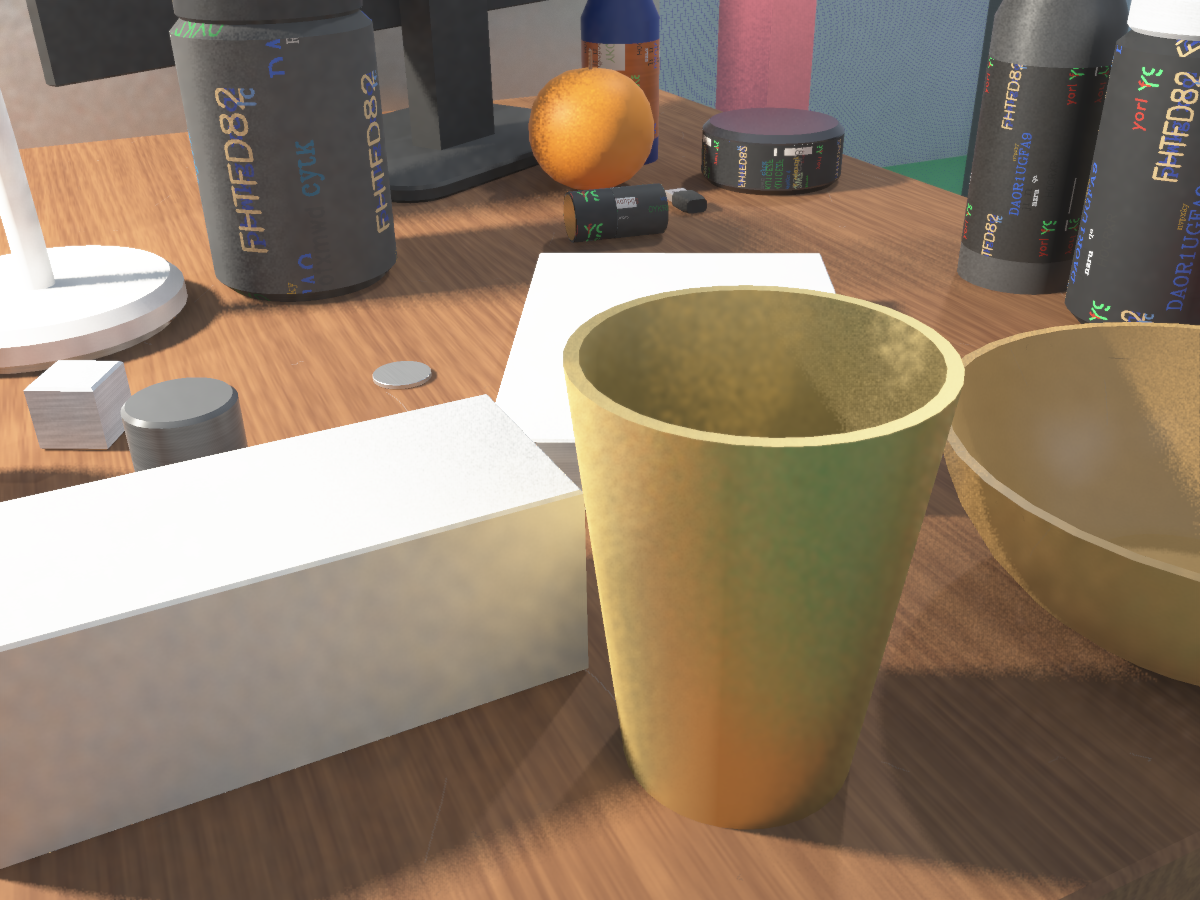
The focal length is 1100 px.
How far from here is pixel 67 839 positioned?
0.739 ft

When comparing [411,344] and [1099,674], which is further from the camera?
[411,344]

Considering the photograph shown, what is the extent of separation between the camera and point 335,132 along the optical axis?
0.472m

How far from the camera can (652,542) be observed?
0.193 metres

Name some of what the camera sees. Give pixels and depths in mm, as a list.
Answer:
- plug (687, 200): 612 mm
- cube (78, 404): 370 mm

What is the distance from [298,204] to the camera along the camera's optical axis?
1.564ft

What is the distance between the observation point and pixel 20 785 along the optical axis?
0.706ft

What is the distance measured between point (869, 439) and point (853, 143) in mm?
4309

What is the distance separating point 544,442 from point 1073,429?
0.159 m

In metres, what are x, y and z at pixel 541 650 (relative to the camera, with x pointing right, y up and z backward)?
(-0.014, -0.048, -0.263)

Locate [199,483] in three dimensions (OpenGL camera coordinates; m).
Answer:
(-0.092, -0.008, -0.254)

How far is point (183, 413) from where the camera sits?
0.315 m

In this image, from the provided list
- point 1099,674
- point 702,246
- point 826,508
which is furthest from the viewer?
point 702,246

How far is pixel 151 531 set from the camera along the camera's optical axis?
0.236m

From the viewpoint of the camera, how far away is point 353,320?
1.580 ft

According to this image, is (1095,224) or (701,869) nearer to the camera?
(701,869)

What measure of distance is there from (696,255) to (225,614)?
12.02 inches

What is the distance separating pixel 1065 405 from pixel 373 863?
0.775ft
